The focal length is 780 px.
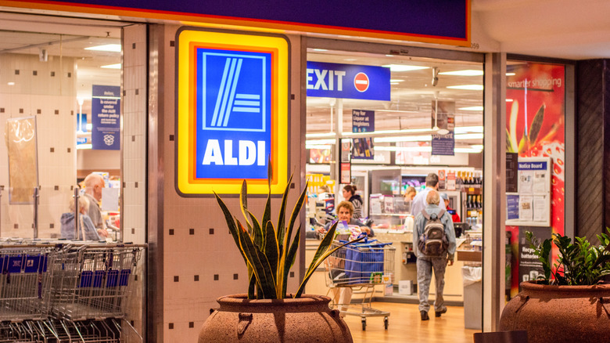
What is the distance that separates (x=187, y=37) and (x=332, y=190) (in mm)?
9759

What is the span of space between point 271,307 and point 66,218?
4549mm

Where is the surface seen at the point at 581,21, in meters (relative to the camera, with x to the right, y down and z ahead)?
(2.52, -1.37, 7.14)

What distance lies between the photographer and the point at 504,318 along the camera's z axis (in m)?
4.98

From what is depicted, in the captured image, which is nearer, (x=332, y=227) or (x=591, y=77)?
(x=332, y=227)

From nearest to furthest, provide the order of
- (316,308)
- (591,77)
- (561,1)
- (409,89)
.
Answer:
(316,308) → (561,1) → (591,77) → (409,89)

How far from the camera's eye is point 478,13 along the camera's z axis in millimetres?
7531

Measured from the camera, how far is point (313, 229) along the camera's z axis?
522 inches

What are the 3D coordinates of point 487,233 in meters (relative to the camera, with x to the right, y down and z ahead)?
(1.83, 0.62, 7.84)

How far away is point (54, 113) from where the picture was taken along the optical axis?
8180 mm

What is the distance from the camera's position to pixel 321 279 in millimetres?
11289

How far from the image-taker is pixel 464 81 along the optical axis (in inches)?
493

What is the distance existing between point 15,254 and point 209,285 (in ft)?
5.04

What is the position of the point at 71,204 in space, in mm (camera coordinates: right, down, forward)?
(-2383, 339, 7996)

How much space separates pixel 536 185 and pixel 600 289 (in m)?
3.89

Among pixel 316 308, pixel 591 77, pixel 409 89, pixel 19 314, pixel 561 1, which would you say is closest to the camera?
pixel 316 308

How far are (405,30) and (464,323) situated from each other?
443 centimetres

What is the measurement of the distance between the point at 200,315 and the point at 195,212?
0.84 meters

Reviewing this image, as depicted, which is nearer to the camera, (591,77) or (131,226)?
(131,226)

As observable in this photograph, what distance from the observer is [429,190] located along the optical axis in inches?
437

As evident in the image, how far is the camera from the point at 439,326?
9.75 metres

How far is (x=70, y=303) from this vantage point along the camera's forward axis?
5949mm
